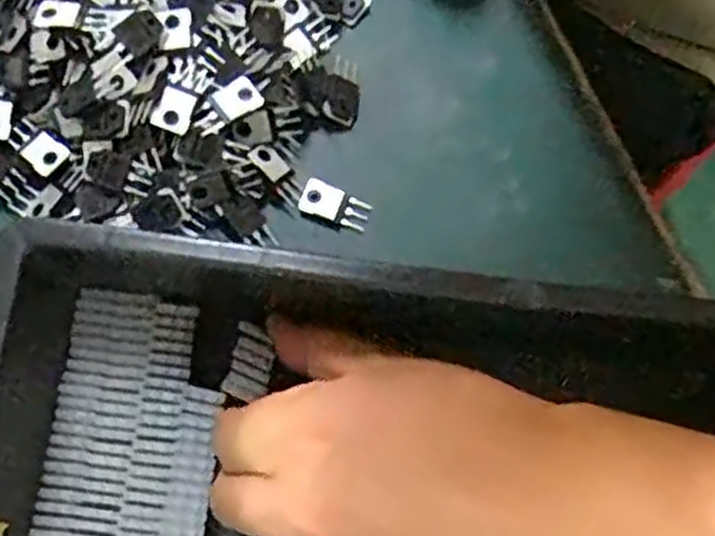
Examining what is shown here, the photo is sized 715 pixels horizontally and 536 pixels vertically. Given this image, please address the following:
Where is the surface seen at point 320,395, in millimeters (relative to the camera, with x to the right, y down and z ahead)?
(-12, 40, 249)

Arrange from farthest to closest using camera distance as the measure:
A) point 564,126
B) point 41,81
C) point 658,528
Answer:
point 564,126 > point 41,81 > point 658,528

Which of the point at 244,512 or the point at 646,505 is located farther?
the point at 244,512

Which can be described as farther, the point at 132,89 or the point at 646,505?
the point at 132,89

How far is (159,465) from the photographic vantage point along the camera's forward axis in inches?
11.64

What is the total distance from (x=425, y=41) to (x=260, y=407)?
207 mm

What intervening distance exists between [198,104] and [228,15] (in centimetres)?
4.7

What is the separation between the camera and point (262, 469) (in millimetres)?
249

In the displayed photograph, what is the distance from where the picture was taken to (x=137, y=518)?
0.949ft

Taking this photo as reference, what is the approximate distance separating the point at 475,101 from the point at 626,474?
0.200m

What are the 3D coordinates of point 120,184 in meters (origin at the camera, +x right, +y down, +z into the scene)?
(-0.101, -0.036, 0.333)

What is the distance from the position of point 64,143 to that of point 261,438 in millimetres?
172

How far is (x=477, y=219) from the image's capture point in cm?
35.9

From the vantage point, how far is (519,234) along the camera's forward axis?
35.7 centimetres

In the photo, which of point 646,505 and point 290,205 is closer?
point 646,505

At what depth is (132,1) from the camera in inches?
13.31

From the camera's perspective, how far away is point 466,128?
1.209 feet

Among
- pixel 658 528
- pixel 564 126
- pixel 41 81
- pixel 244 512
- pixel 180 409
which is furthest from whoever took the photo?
pixel 564 126

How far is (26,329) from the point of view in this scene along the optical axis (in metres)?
0.295

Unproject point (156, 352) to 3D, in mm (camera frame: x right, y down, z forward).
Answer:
(-79, 33, 307)

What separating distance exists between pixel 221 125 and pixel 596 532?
213 mm

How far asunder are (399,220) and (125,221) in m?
0.120

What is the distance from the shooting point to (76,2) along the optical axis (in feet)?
1.077
